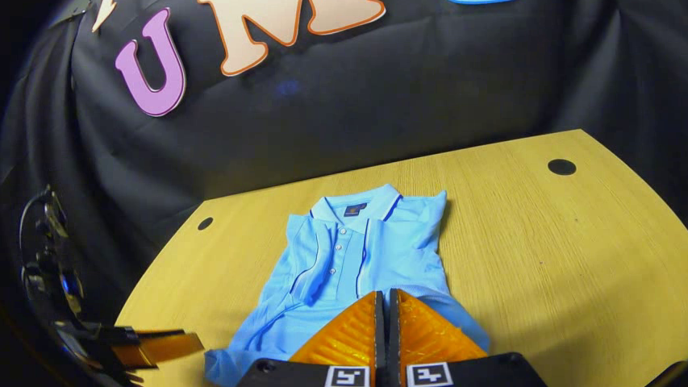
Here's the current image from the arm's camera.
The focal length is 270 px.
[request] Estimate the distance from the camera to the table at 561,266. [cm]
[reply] 20.0 cm.
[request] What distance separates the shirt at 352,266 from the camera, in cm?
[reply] 32.5 cm.
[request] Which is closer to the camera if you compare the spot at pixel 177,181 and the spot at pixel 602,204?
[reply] The spot at pixel 602,204.
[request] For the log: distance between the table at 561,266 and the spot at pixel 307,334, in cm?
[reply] 30.6 cm.
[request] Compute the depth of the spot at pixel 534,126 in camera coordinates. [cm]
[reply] 43.5 cm.
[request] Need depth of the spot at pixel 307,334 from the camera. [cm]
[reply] 25.9 cm.
